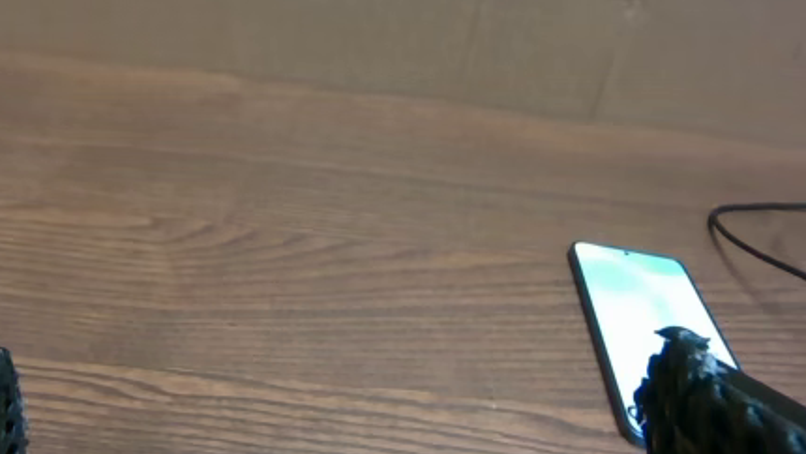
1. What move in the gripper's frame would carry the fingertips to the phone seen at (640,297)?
20.3 cm to the right / 16.8 cm down / 23.2 cm forward
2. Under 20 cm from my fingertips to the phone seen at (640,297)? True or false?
false
